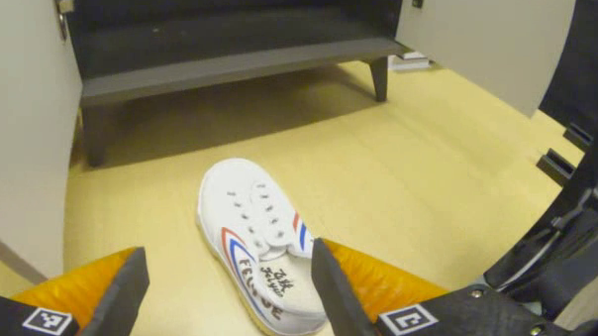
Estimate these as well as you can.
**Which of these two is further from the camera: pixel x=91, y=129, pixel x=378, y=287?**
pixel x=91, y=129

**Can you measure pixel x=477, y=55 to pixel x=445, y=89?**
0.308 m

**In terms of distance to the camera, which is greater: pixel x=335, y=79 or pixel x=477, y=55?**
pixel x=335, y=79

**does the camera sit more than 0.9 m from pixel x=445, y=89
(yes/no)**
no

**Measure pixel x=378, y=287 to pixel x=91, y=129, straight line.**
0.360 m

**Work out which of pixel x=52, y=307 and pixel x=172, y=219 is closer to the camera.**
pixel x=52, y=307

